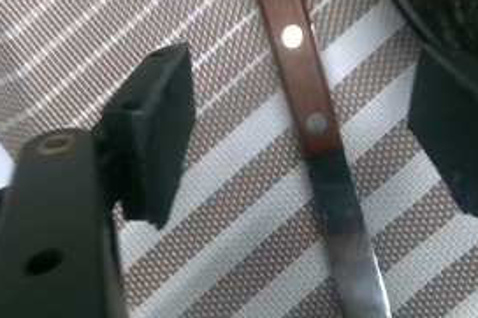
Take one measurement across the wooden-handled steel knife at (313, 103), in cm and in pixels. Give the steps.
Actual size ≈ 1.2 cm
Edge pixels: (291, 110), (329, 100)
Size in the image = √((329 - 291)² + (110 - 100)²) = 39 px
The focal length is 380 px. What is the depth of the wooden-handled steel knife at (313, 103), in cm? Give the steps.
Depth = focal length × actual size / size in the image = 380 × 1.2 / 39 = 11.7 cm
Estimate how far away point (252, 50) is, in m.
0.12
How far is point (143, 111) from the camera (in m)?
0.07
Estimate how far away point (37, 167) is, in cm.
6.4
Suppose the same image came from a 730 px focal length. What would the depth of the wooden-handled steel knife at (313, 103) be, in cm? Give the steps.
Depth = focal length × actual size / size in the image = 730 × 1.2 / 39 = 22.5 cm
